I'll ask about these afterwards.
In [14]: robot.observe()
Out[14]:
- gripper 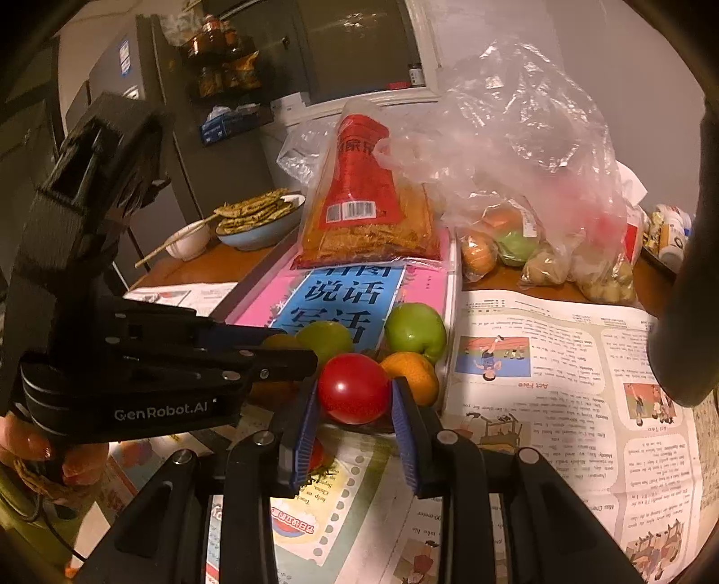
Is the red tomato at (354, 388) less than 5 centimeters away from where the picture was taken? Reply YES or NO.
NO
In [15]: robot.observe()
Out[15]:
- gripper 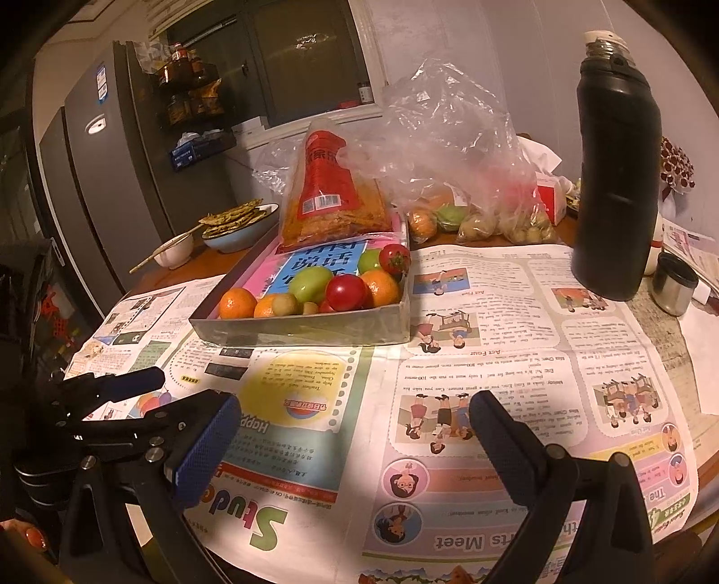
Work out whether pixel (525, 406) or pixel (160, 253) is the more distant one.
Pixel (160, 253)
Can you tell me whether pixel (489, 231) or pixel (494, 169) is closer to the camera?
Pixel (494, 169)
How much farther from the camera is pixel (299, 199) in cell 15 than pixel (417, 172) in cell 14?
15.1 centimeters
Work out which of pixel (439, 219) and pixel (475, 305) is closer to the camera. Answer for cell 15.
Pixel (475, 305)
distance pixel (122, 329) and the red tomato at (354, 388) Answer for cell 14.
12.1 centimeters
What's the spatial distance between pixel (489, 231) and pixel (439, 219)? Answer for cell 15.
7.5 centimeters
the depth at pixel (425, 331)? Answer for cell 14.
17.5 centimeters
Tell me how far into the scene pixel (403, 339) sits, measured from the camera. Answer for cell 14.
18.0 centimeters
